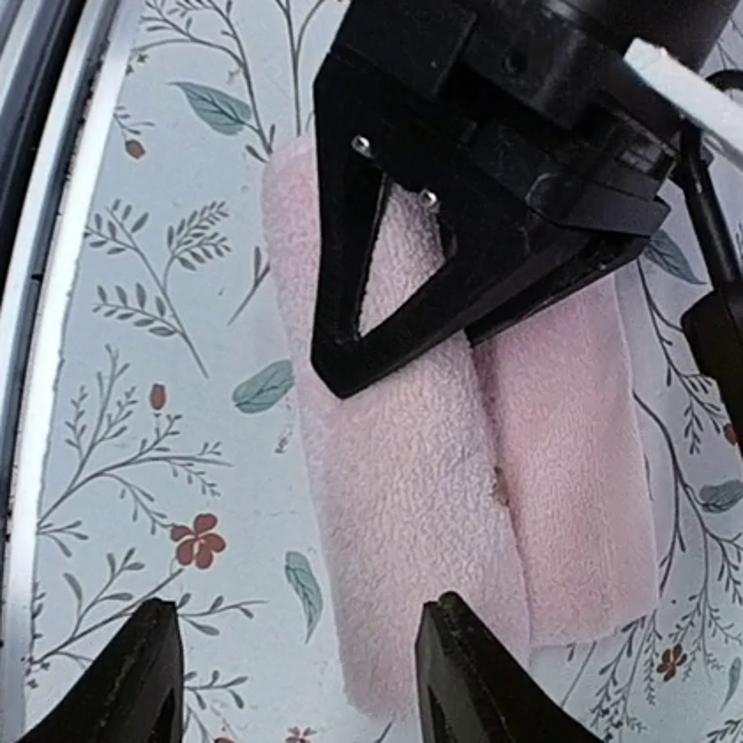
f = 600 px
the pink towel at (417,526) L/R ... right
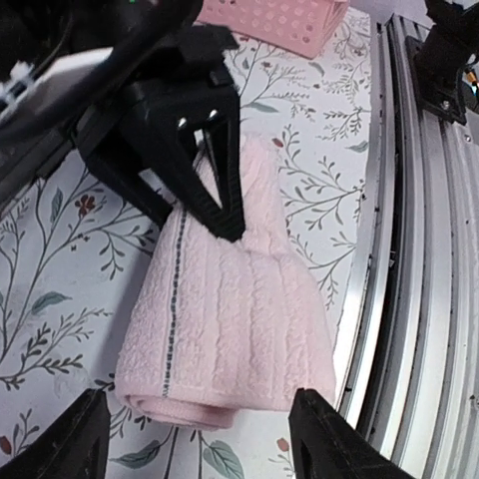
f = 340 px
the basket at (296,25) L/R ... right
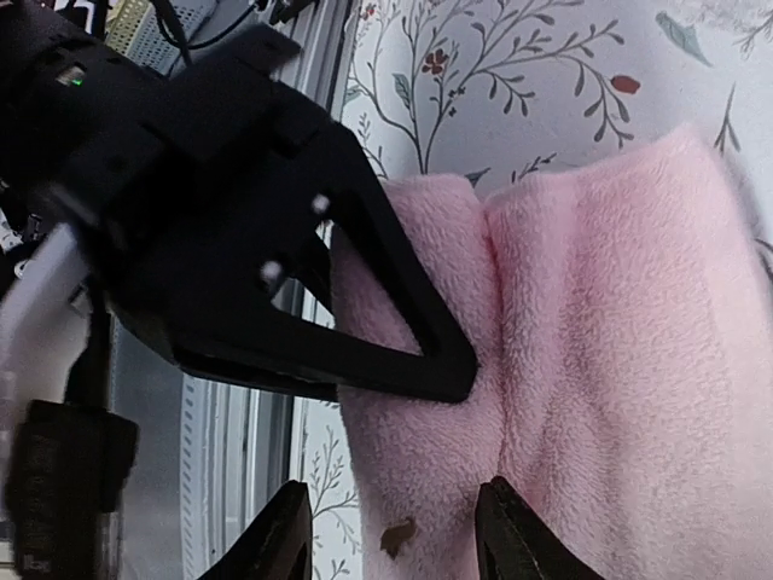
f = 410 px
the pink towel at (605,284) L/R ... right
